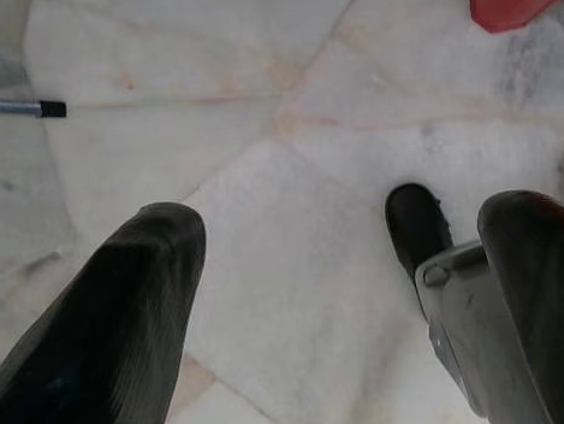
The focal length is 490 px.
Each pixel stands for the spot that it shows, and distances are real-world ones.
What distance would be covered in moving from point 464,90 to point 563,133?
132mm

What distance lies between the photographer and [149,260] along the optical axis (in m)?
0.073

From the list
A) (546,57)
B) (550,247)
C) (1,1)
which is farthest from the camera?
(1,1)

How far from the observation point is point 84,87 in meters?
0.684

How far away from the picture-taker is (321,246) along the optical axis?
648 millimetres

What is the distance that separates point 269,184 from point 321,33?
0.677 ft

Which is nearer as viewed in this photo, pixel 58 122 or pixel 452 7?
pixel 452 7

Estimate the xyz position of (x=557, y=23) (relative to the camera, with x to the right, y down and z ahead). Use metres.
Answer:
(0.333, -0.228, 0.560)

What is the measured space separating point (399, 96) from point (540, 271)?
0.562 meters

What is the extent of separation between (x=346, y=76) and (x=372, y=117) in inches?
2.42

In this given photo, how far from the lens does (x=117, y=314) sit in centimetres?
6.4

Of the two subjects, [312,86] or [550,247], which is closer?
[550,247]

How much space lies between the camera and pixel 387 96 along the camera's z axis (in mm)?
609

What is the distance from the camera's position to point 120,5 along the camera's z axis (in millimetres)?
662

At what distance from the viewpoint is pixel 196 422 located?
0.710 meters

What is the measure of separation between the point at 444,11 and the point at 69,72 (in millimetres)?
507

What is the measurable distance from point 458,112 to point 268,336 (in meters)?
0.386

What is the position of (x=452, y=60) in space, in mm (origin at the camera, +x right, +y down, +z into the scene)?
(212, -188, 589)

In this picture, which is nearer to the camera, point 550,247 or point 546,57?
point 550,247

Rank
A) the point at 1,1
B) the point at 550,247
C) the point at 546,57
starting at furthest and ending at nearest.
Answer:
the point at 1,1 > the point at 546,57 > the point at 550,247

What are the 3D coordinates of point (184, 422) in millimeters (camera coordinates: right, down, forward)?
(-137, 297, 713)

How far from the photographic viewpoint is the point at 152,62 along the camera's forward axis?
0.662m

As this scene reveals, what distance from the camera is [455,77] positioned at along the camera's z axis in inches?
23.25
